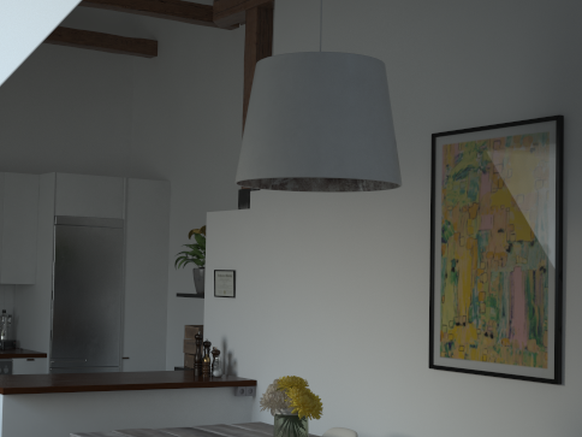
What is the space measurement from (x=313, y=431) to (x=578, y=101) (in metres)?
2.51

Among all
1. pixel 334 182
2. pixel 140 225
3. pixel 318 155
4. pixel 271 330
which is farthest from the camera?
pixel 140 225

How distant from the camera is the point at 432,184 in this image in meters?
5.46

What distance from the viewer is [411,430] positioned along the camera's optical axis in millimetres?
5537

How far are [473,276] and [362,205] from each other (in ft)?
3.11

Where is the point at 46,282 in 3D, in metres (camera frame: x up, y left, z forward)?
(-0.51, 1.96, 8.42)

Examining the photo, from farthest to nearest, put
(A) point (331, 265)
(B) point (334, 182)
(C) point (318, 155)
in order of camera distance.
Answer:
(A) point (331, 265), (B) point (334, 182), (C) point (318, 155)

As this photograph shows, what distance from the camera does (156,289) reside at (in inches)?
352

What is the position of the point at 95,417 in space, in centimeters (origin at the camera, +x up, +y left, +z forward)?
(-115, 113, 609)

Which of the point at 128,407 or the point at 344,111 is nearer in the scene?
the point at 344,111

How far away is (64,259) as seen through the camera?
27.6 ft

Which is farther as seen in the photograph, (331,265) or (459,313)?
(331,265)

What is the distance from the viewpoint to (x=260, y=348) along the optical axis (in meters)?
6.69

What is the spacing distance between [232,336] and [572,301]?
274cm

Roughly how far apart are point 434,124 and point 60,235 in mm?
3904

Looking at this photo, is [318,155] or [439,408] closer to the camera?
[318,155]

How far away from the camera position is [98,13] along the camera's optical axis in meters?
9.52

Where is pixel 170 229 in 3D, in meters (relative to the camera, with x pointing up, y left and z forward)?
(-0.09, 1.03, 9.01)

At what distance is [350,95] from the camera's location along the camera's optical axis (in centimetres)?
426

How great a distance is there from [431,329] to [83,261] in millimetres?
3901

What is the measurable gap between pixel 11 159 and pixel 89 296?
1446 millimetres

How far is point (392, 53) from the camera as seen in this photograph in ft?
19.1

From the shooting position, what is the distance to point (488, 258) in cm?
514
